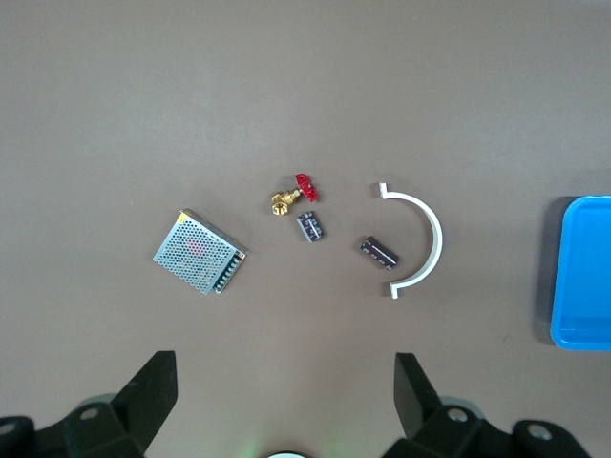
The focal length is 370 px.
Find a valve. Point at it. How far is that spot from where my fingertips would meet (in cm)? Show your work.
Where the fingertips would meet: at (285, 372), depth ≈ 16.4 cm
Valve: at (283, 200), depth ≈ 60.5 cm
Ahead = object depth - fingertip depth = 60.5 - 16.4 = 44.1 cm
Right of the fingertips ≈ -3.1 cm
Down from the fingertips ≈ -11.5 cm
Distance = √(ahead² + right² + down²) = √(44.1² + (-3.1)² + (-11.5)²) = 45.7 cm
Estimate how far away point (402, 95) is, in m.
0.601
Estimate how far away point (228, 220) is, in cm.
64.5
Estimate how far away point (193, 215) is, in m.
0.639
